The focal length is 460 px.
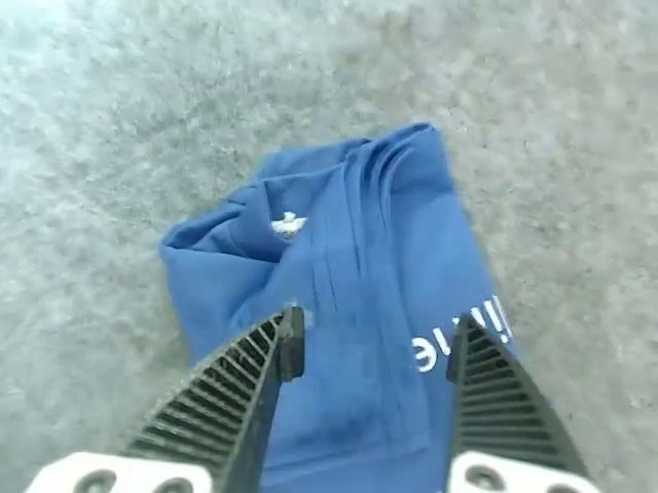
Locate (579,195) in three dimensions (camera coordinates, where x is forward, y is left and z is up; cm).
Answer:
(21.5, -11.1, 2.4)

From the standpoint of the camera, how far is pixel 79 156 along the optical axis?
7.65 inches

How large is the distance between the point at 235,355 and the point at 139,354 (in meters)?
0.11

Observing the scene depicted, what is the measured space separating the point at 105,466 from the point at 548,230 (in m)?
0.20

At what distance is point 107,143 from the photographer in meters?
0.20

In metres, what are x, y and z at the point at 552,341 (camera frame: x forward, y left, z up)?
(0.216, -0.099, -0.044)

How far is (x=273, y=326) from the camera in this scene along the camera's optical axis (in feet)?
0.41

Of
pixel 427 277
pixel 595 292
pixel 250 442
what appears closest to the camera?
pixel 250 442

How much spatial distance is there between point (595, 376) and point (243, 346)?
181 mm

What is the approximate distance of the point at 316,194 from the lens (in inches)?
7.57

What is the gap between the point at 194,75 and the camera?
0.20 metres

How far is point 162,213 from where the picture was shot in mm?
198

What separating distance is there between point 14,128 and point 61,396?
114 millimetres

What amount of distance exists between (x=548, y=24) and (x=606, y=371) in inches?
6.41

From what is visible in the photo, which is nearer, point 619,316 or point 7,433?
point 7,433

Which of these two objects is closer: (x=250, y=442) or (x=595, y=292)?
(x=250, y=442)

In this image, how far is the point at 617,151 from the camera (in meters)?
0.21

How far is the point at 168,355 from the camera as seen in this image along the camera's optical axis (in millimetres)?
201

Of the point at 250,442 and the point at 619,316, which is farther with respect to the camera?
the point at 619,316

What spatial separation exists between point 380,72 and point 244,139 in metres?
0.07

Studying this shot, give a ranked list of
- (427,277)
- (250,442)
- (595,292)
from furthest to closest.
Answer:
(595,292), (427,277), (250,442)

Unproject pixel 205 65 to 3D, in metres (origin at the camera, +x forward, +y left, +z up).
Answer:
(0.197, 0.057, 0.077)

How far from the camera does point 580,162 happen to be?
0.21 m
